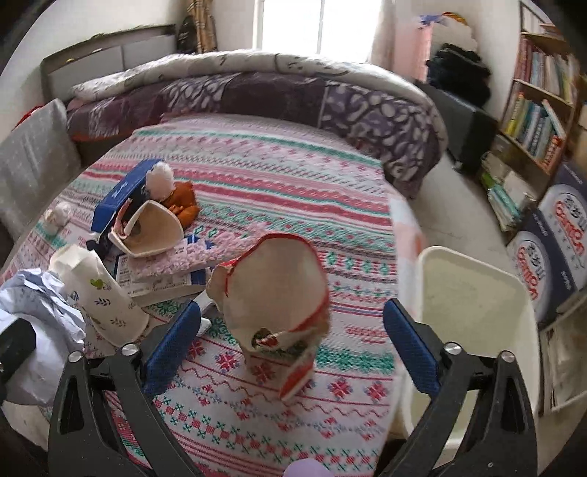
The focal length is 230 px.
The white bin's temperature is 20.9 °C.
Operator: What depth does the camera see the bin at (473, 316) at? Roughly is fine. Say it as you would aloud.
Robot: twenty-three centimetres
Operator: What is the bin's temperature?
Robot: The bin's temperature is 20.9 °C.
Operator: So how far away from us is the point at (218, 84) in this picture? Roughly is fine. Say it as you would aloud.
Robot: fifty centimetres
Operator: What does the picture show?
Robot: A gripper reaches over a table with a patterned cloth and a pile of rubbish, next to an empty white bin, with a bed and a bookshelf behind.
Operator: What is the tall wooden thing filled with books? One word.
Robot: Bookshelf
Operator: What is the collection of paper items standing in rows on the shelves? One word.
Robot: Books
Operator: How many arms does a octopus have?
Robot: Eight arms
Operator: What's the distance to the torn cup at (272, 294) from the camera position? Roughly is fine. Say it as you would aloud.
Robot: eleven centimetres
